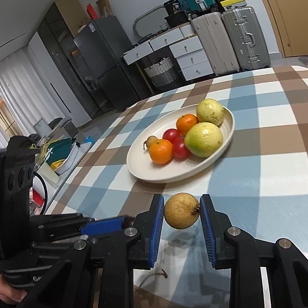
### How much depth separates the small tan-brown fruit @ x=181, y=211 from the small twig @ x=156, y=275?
About 3.3 centimeters

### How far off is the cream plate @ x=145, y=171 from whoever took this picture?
About 28.8 centimeters

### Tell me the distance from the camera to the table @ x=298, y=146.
About 16.5 centimeters

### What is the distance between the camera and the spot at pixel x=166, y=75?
About 188.3 centimeters

